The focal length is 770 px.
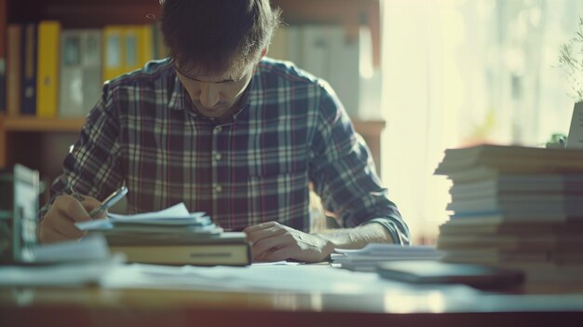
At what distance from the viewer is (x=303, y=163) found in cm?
191

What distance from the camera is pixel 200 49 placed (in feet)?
4.91

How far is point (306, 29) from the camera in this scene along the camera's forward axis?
2455mm

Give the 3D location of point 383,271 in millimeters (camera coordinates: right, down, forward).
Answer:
(111, 130, 922)

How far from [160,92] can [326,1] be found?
34.0 inches

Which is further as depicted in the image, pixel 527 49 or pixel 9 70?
pixel 527 49

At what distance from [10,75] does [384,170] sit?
55.0 inches

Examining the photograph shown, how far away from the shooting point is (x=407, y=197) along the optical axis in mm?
2975

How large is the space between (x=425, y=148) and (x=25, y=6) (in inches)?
60.6

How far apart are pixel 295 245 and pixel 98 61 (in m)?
1.36

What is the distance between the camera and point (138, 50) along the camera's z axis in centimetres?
243

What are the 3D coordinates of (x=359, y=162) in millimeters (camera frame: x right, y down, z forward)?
(164, -2, 1863)

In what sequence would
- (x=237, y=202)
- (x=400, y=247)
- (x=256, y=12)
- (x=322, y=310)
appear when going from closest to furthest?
(x=322, y=310), (x=400, y=247), (x=256, y=12), (x=237, y=202)

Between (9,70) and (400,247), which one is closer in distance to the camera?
(400,247)

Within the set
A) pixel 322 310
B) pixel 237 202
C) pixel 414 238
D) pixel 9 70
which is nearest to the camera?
pixel 322 310

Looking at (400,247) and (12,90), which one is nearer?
(400,247)

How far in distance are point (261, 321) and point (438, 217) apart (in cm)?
242

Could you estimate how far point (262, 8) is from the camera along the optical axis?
161 cm

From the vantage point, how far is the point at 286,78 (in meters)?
1.95

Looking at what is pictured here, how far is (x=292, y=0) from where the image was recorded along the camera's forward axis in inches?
100

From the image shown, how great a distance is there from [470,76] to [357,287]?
2356 millimetres

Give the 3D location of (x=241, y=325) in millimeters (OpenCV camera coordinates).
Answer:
(-42, 135, 638)

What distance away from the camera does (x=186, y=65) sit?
59.6 inches
